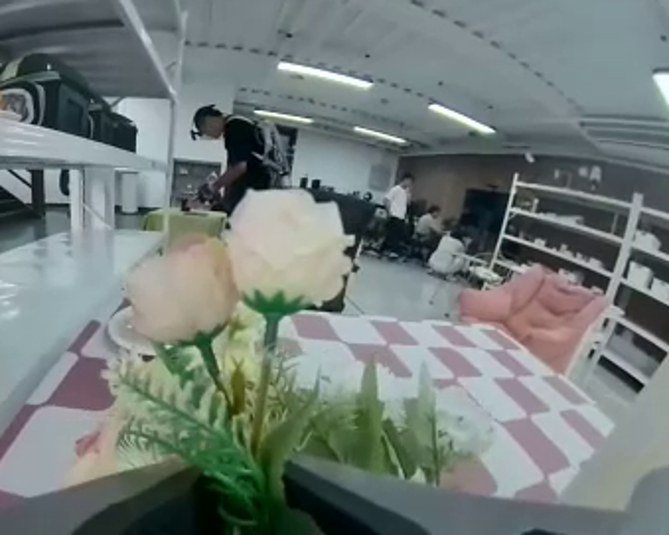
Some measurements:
relative depth the spot at 393,141 wrt the spot at 101,123 - 532.9 centimetres.
the spot at 324,160 depth estimate - 583.4 centimetres.
camera-to-spot at 20,212 distance - 269.6 centimetres.
far object the spot at 22,364 vs the spot at 109,287 - The spot at 109,287.
distance camera to the spot at 403,322 - 57.7 centimetres.
